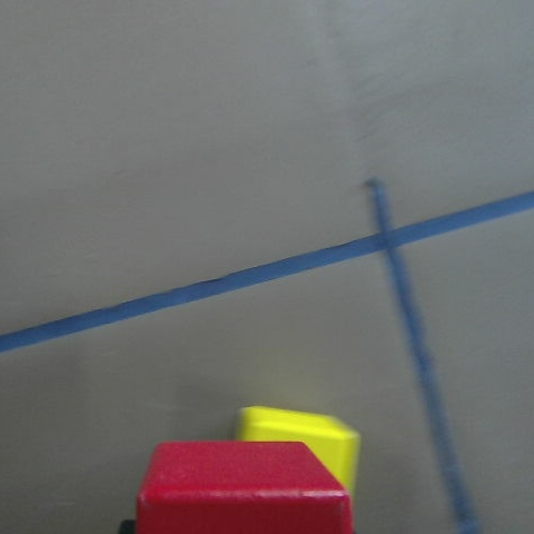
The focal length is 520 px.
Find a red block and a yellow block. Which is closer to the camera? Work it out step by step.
Red block: at (203, 486), depth ≈ 12.9 cm
Yellow block: at (334, 442), depth ≈ 23.9 cm
Comparison: 12.9 < 23.9
Answer: red block
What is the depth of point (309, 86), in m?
0.311
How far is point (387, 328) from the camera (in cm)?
29.5
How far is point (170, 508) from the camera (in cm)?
12.5
